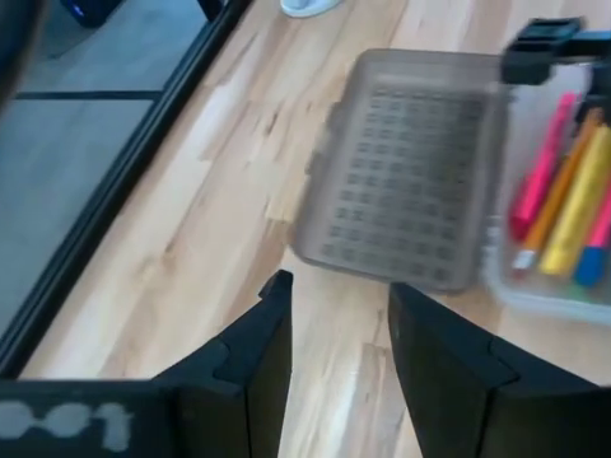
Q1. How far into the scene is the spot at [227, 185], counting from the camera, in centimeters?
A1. approximately 42.7 cm

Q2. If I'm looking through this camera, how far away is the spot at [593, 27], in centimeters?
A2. approximately 36.2 cm

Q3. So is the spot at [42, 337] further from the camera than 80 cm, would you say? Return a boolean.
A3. false

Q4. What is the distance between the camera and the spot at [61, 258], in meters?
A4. approximately 0.435 m

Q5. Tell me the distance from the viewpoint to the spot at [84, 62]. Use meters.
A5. approximately 2.774 m

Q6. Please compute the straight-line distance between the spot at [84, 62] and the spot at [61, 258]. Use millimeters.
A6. approximately 2883 mm

